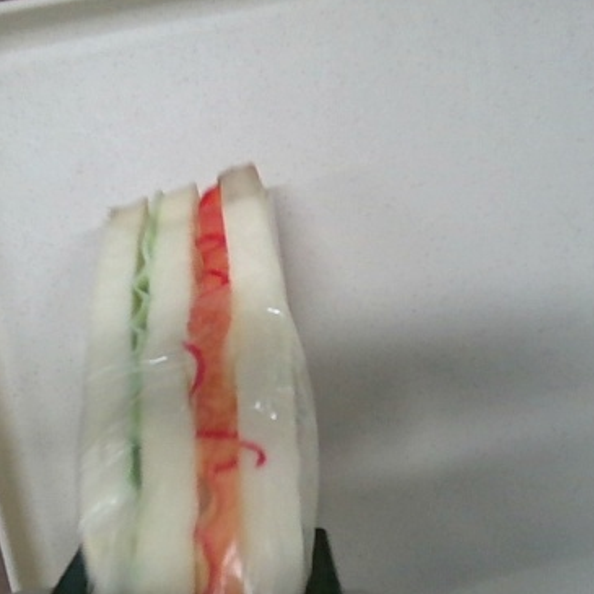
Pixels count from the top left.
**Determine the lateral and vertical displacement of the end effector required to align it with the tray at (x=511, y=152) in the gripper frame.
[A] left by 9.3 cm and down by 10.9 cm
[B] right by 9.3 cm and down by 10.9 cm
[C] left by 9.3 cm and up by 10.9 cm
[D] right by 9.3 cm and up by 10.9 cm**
[D]

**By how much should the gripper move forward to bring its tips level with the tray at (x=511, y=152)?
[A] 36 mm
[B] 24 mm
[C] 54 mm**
[C]

